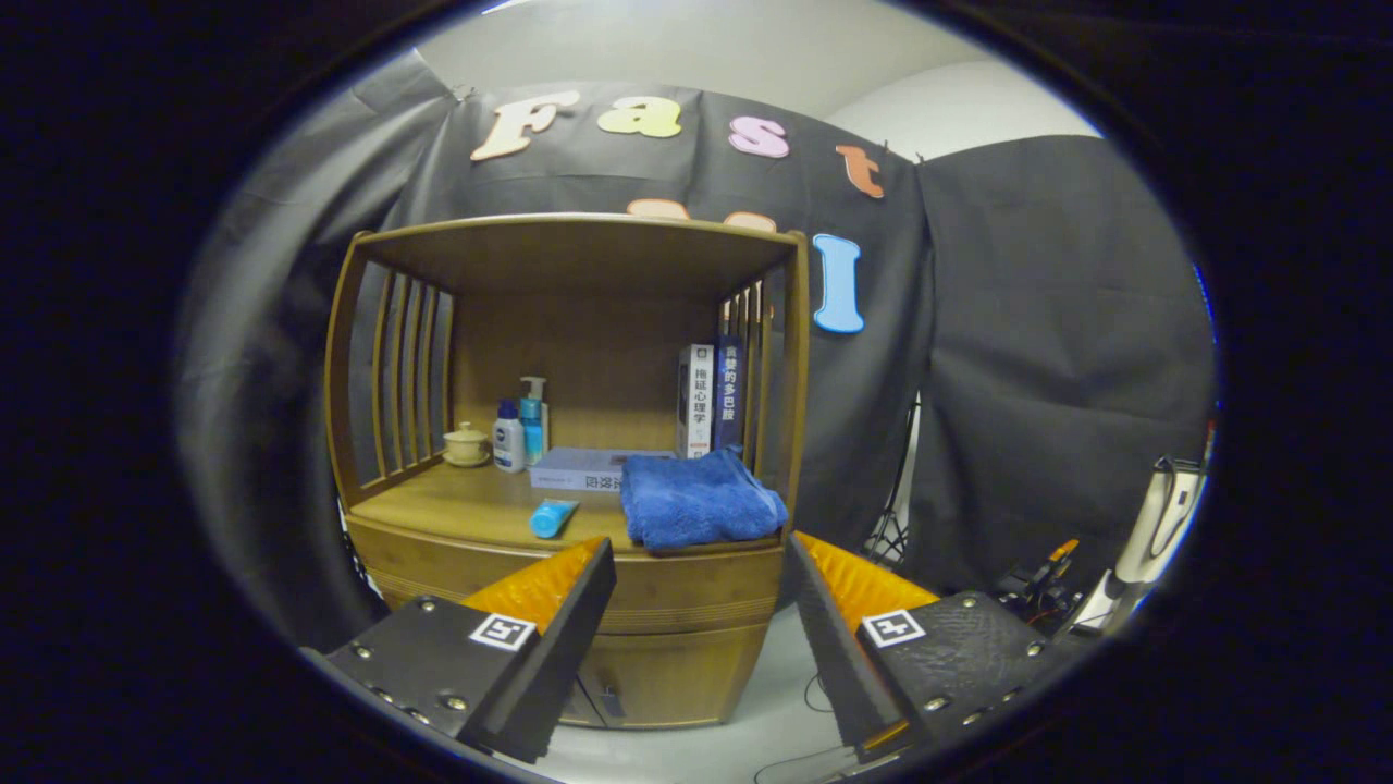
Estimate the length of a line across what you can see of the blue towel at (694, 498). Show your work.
Physical size: about 16.2 cm
Endpoints: (623, 504), (775, 492)
Size in the image = sqrt((775 - 623)^2 + (504 - 492)^2) = 152 px
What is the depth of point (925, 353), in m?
0.952
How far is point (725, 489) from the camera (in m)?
0.376
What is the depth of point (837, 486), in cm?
92.1
